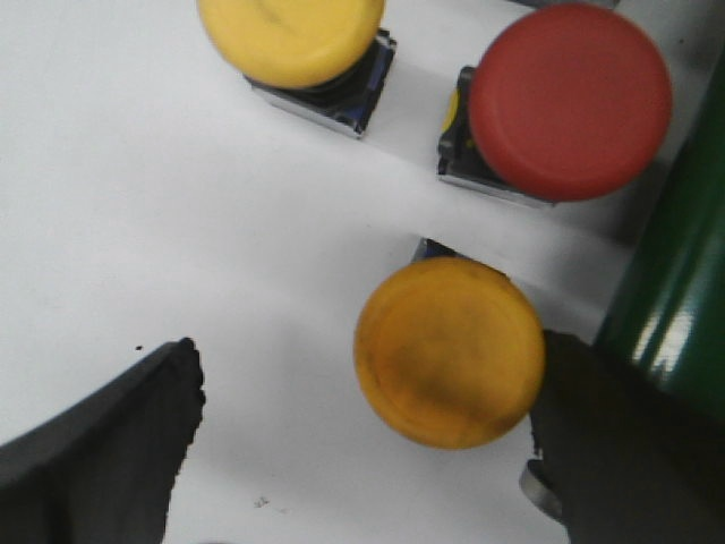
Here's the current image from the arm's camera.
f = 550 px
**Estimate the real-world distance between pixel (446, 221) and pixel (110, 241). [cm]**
11.4 cm.

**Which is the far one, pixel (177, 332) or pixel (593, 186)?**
Pixel (177, 332).

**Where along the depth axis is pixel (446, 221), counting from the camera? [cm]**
18.4 cm.

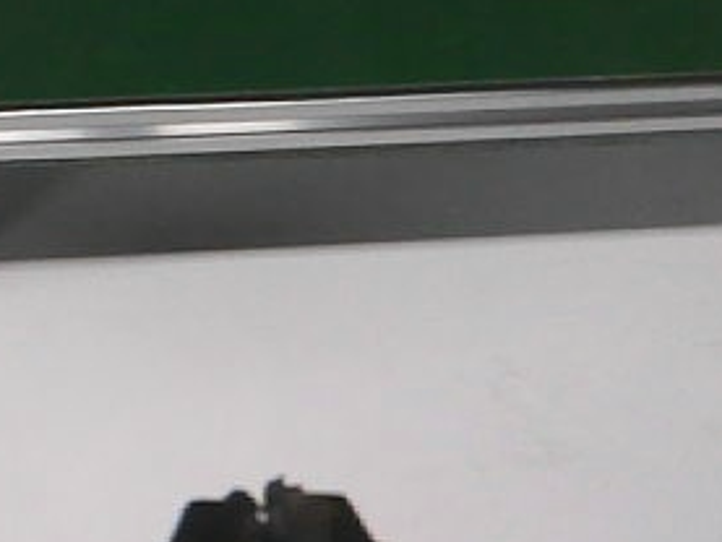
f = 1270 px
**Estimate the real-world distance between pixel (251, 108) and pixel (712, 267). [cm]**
16.4 cm.

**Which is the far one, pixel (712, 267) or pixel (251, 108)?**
Pixel (712, 267).

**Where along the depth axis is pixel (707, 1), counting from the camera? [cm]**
38.6 cm.

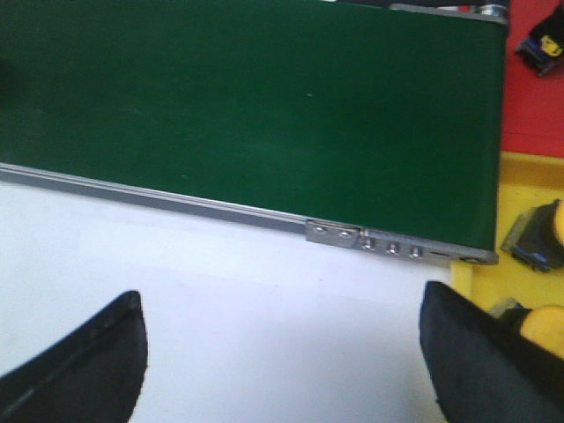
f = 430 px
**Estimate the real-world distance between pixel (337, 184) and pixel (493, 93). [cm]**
11.6 cm.

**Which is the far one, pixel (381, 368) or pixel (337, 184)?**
Pixel (381, 368).

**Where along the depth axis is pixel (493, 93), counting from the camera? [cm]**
27.6 cm.

